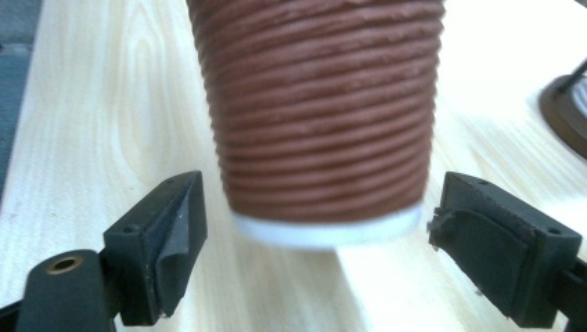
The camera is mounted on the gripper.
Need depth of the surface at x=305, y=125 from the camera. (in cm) ~6.9 centimeters
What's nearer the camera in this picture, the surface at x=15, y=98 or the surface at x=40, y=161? The surface at x=40, y=161
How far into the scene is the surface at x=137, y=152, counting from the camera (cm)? ~16.2 centimeters
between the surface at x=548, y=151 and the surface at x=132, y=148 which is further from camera The surface at x=548, y=151
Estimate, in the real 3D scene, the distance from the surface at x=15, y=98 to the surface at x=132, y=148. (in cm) ~15.9 centimeters
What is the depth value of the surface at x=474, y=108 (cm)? ~22.7 centimeters
